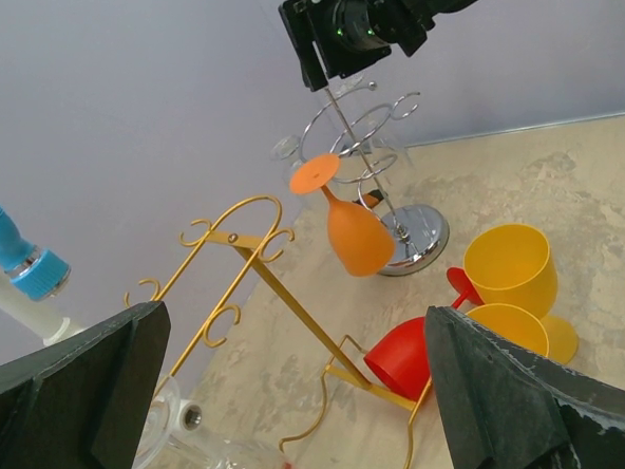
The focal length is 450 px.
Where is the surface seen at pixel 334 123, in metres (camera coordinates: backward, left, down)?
(-1.108, -0.053, -0.271)

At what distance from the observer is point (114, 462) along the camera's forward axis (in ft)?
0.362

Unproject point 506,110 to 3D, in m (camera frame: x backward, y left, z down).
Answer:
(-0.856, -0.369, -0.236)

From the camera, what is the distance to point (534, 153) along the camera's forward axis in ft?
2.481

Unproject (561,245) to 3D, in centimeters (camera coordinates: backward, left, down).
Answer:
(-61.0, -33.9, 1.5)

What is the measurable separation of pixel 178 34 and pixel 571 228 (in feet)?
2.315

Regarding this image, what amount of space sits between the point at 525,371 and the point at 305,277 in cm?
76.5

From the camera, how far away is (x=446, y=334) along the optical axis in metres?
0.125

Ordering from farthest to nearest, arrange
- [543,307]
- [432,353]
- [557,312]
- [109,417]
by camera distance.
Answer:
[557,312], [543,307], [432,353], [109,417]

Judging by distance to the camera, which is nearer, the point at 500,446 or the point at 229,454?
the point at 500,446

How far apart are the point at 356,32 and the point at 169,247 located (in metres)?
0.501

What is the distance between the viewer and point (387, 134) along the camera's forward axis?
103.5 cm

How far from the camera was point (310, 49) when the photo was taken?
0.504 metres

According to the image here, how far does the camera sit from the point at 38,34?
2.079ft

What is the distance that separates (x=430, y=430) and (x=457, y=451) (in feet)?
1.523

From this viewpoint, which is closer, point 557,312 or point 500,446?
point 500,446

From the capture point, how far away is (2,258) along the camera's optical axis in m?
0.335

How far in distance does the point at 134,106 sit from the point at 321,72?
14.53 inches

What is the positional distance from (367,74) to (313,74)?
0.463m

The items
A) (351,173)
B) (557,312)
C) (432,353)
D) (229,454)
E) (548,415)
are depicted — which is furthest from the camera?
(351,173)

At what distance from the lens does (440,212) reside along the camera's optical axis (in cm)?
77.8

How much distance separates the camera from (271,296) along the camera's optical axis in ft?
2.829

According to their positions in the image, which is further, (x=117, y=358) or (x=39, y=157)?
(x=39, y=157)
